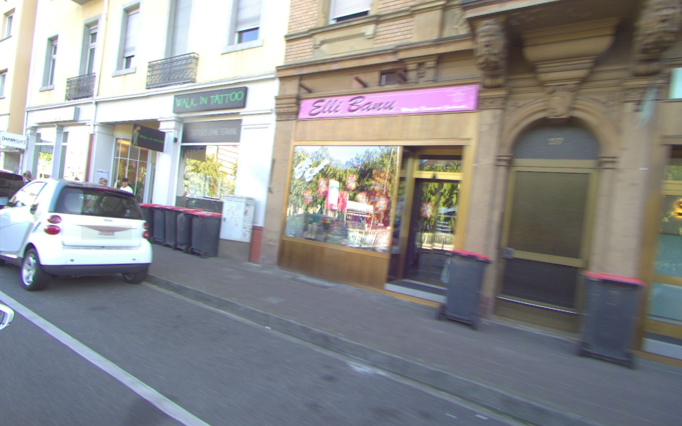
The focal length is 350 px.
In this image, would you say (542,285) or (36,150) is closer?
(542,285)

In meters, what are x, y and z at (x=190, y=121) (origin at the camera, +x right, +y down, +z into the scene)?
(-4.53, -2.90, 10.45)

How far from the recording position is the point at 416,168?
705 centimetres

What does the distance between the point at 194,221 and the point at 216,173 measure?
5791 mm

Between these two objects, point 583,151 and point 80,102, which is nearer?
point 583,151

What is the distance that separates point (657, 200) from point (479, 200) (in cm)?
223

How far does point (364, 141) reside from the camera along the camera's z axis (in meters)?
7.00

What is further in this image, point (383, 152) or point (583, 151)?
point (383, 152)

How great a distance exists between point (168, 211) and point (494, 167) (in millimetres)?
7801

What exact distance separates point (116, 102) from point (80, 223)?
9.17 meters

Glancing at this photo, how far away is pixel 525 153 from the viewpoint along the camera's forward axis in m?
5.83

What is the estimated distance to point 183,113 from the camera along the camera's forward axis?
10256 mm

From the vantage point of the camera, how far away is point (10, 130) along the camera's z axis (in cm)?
1796

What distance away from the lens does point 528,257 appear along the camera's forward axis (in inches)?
226

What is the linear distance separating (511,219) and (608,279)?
5.93ft

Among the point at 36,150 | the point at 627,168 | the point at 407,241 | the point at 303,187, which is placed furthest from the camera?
the point at 36,150

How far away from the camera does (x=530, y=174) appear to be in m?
5.79

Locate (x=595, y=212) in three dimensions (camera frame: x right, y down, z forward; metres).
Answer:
(3.84, -0.15, 5.33)

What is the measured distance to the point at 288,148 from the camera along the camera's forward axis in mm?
8083

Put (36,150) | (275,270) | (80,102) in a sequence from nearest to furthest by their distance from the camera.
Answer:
(275,270)
(80,102)
(36,150)

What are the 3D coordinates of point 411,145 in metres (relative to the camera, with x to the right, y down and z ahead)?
(1.28, -1.38, 6.48)

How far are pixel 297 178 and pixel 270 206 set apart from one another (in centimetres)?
97

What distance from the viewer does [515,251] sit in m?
5.80
